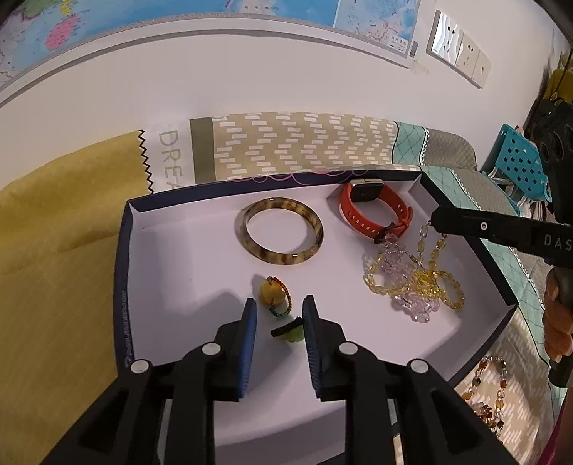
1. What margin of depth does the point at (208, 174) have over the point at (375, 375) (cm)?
17.6
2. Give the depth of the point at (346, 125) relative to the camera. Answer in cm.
27.4
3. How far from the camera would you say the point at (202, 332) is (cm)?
12.2
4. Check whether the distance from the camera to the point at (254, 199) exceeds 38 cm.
No
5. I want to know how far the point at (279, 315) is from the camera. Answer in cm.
13.4
